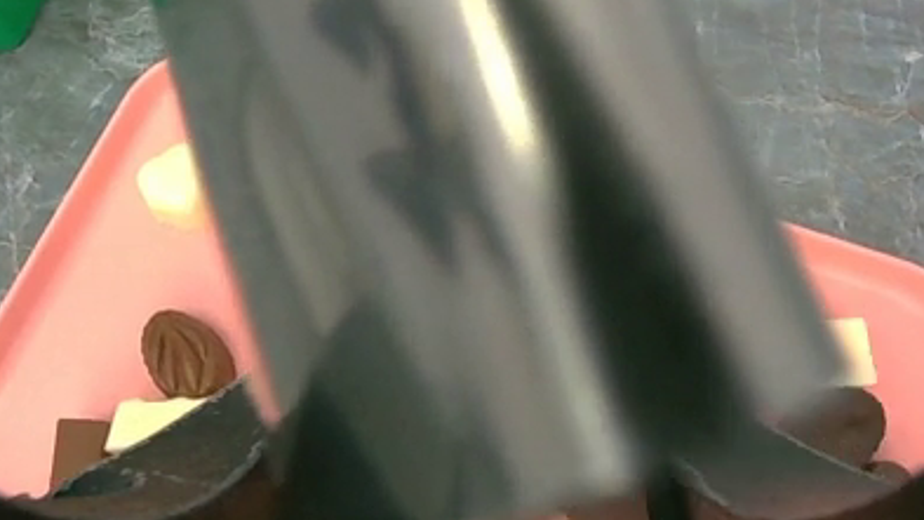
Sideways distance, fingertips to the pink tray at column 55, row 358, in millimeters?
left 138

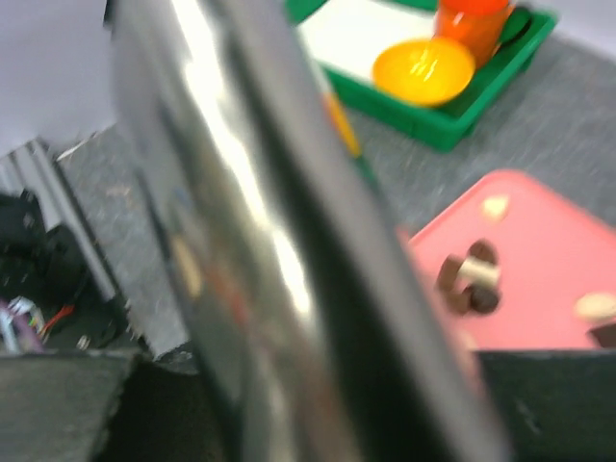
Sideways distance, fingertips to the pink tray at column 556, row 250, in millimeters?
right 264

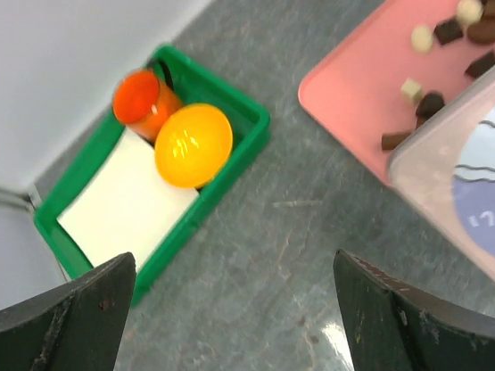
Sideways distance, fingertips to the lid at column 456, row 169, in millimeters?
right 147

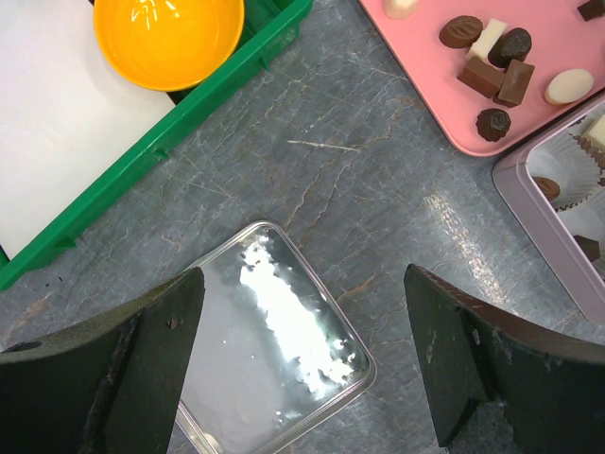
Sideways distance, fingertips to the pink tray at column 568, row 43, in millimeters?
right 237

